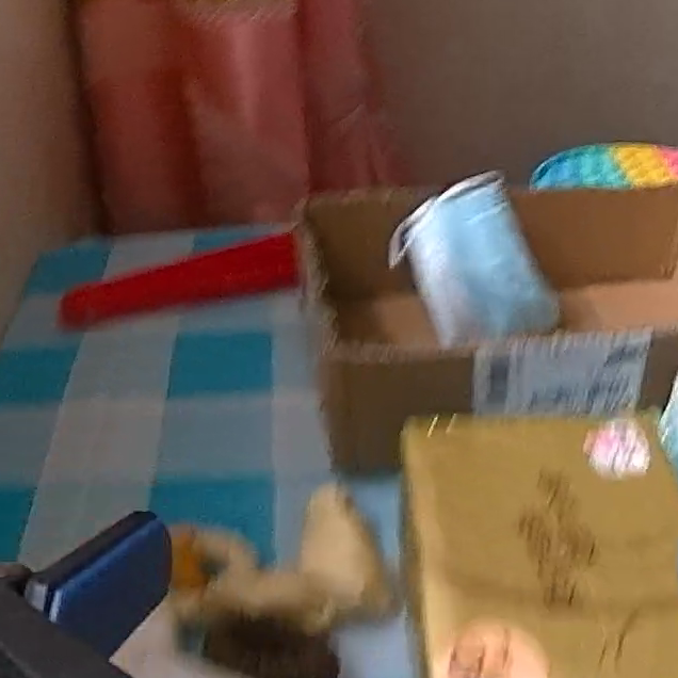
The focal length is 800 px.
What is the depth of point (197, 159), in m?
0.614
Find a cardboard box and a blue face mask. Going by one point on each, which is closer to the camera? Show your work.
Cardboard box: pixel (658, 283), depth ≈ 46.6 cm
Blue face mask: pixel (480, 283), depth ≈ 38.2 cm
Compare the depths: 38.2 < 46.6
Answer: blue face mask
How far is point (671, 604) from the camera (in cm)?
21.4
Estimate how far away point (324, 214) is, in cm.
40.6
